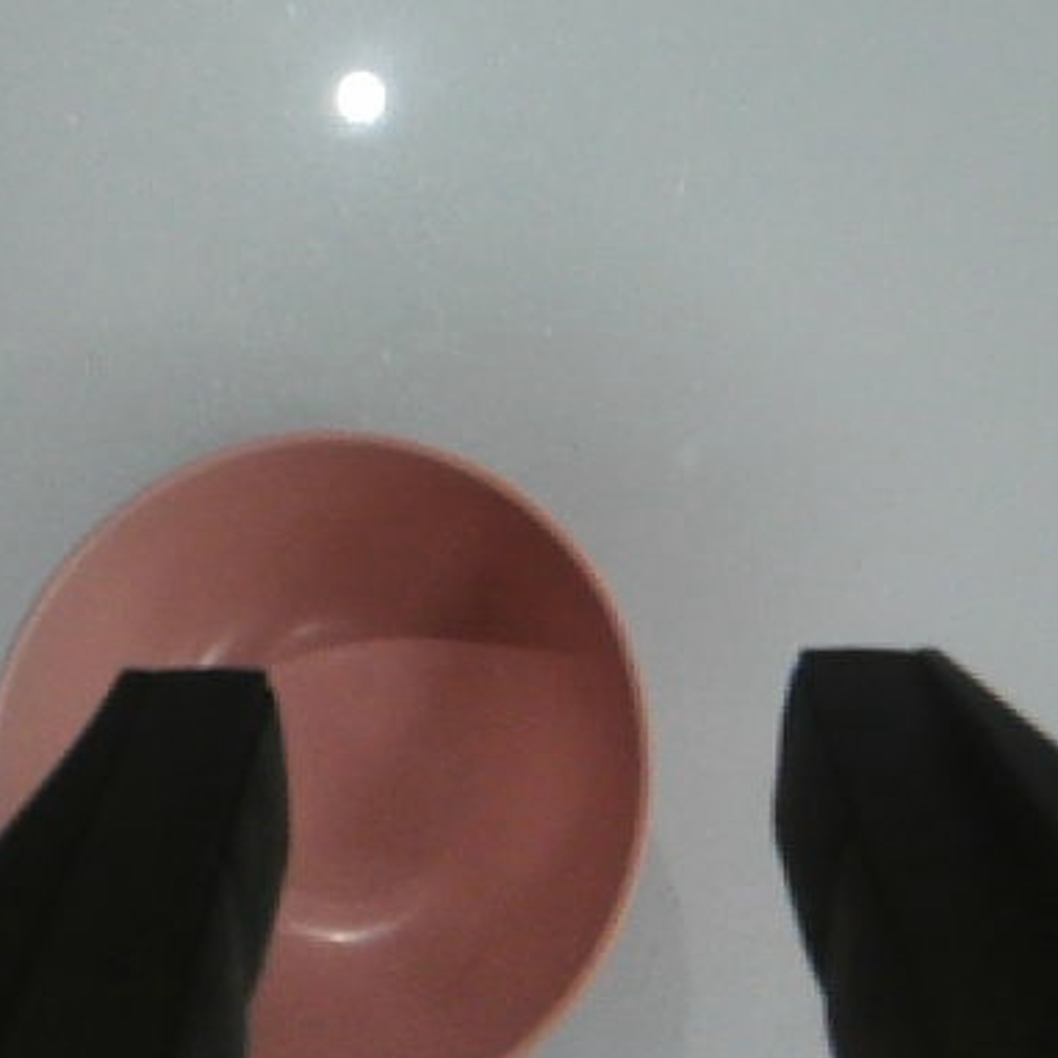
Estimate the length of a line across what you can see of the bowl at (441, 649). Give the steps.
Real size ~ 13.4 cm
Edges: (105, 522), (585, 977)
Apparent size = sqrt((585 - 105)**2 + (977 - 522)**2) = 661 px
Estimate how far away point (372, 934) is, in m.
0.305
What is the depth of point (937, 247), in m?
0.371
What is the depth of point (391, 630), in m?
0.315
